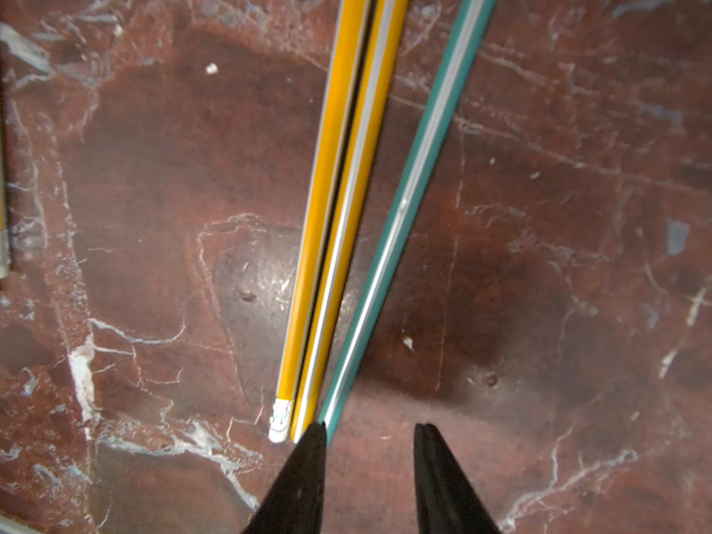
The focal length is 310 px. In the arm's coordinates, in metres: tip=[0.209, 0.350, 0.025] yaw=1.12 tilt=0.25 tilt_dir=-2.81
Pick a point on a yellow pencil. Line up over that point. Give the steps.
Yellow pencil: pixel (347, 69)
Going straight down, the gripper lands at: (379, 394)
Gap right in the picture ≈ -0.010 m
Gap up in the picture ≈ 0.095 m
Picture right, in the arm's axes = (cos(yaw), sin(yaw)) = (cos(1.12), sin(1.12)) = (0.436, 0.900)
Picture up, in the arm's axes = (-sin(yaw), cos(yaw)) = (-0.900, 0.436)
Move = gap right · picture right + gap up · picture up = -0.010 · (0.436, 0.900) + 0.095 · (-0.900, 0.436) = (-0.090, 0.032) m
Goal = tip + move = (0.209, 0.350) + (-0.090, 0.032) = (0.119, 0.382) m
Length of the move = √((-0.090)² + 0.032²) = 0.096 m
Lined up to begin with (within 0.02 m)? 0.096 ≥ 0.02, so no
